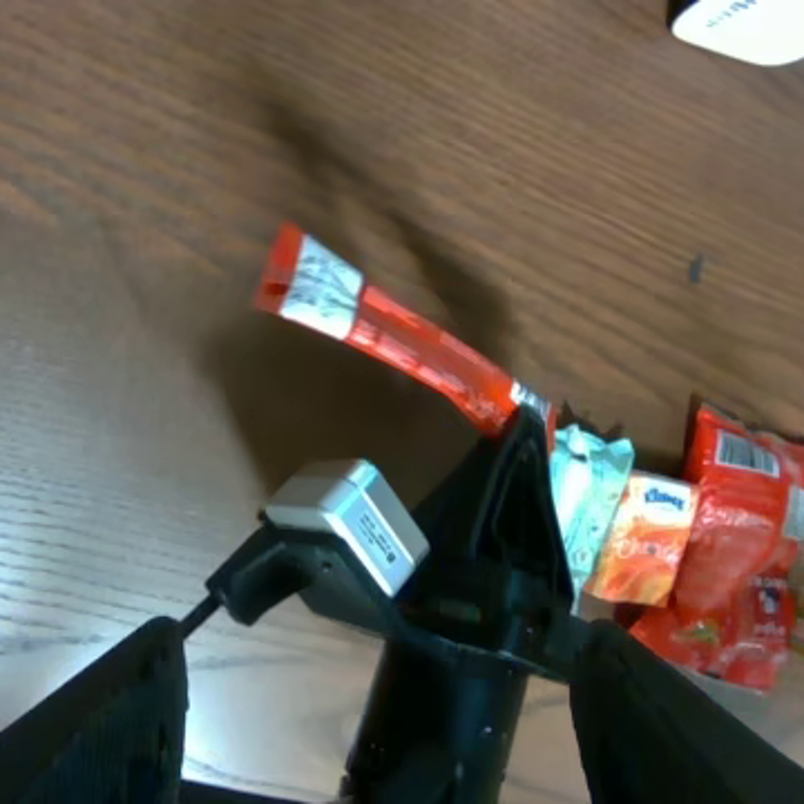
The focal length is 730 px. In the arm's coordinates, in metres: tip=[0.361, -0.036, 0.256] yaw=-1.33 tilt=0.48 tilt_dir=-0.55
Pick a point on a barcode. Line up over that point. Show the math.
Barcode: pixel (738, 454)
Where the gripper would land: (175, 405)
Offset right in the picture ~ 0.317 m
Offset up in the picture ~ -0.035 m
Picture right, in the arm's axes = (cos(yaw), sin(yaw)) = (cos(-1.33), sin(-1.33)) = (0.238, -0.971)
Picture up, in the arm's axes = (-sin(yaw), cos(yaw)) = (0.971, 0.238)
Move = offset right * picture right + offset up * picture up = 0.317 * (0.238, -0.971) + (-0.035) * (0.971, 0.238) = (0.041, -0.316) m
New position = tip + move = (0.361, -0.036) + (0.041, -0.316) = (0.402, -0.352) m
Distance to move = sqrt(0.041**2 + (-0.316)**2) = 0.319 m
Lined up before the move (within 0.02 m)? 0.319 >= 0.02, so no
